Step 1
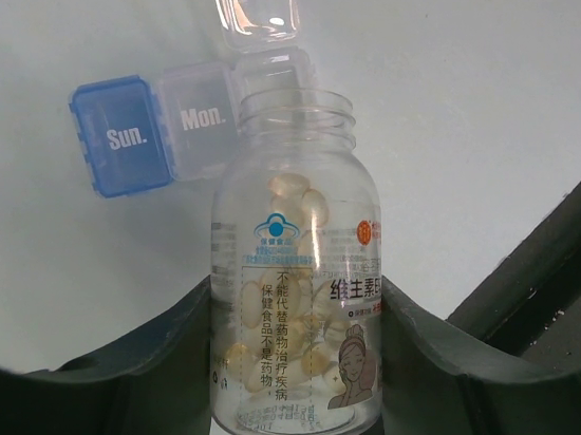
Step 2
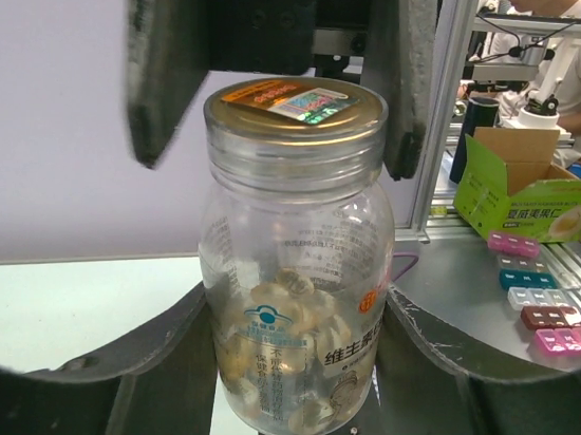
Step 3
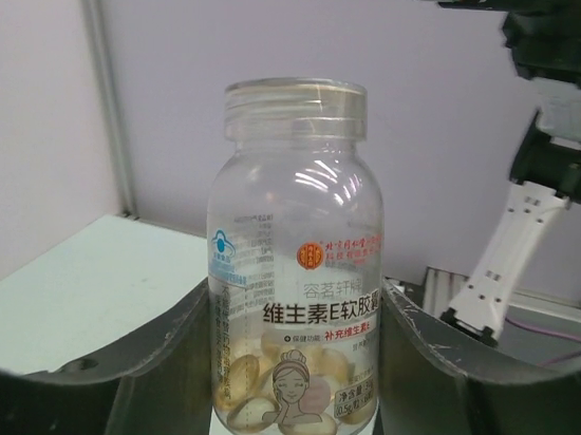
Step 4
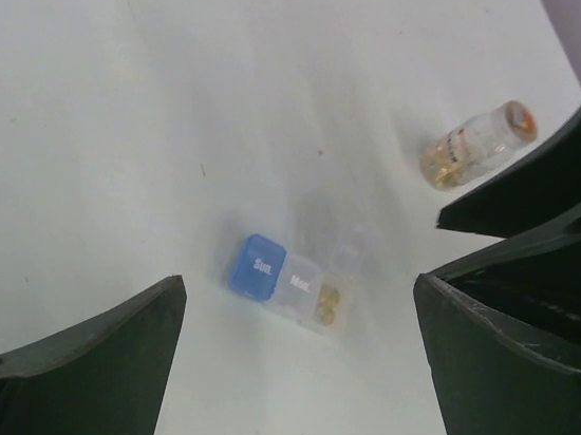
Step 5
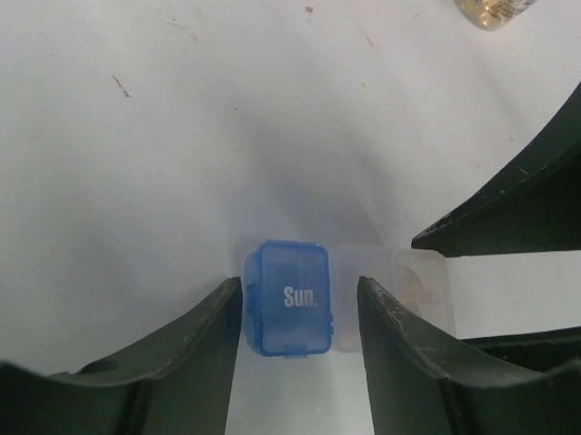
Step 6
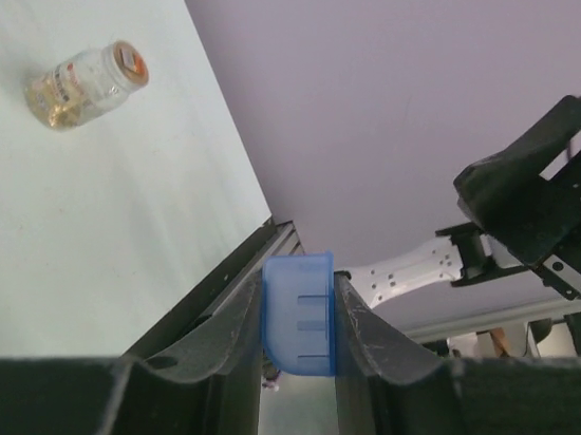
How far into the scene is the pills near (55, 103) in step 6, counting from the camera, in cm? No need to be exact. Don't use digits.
thirty-five centimetres

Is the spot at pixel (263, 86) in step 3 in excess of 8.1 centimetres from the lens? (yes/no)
yes

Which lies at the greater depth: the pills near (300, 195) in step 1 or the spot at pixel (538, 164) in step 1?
the spot at pixel (538, 164) in step 1

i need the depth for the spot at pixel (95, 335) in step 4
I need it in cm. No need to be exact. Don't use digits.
nine centimetres

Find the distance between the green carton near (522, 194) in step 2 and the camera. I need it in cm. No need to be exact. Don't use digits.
seventy-three centimetres

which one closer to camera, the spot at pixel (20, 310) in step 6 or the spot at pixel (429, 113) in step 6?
the spot at pixel (20, 310) in step 6

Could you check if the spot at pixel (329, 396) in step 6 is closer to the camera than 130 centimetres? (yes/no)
yes

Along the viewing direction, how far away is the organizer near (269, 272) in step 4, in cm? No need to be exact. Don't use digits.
twenty-six centimetres

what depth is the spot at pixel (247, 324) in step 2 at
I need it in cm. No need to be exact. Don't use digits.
ten centimetres

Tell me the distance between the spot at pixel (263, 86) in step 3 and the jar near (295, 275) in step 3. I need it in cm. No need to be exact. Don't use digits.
five centimetres

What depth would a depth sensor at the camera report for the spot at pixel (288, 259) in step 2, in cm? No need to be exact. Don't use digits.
ten centimetres

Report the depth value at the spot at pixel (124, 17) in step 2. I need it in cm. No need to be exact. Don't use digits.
sixty-two centimetres

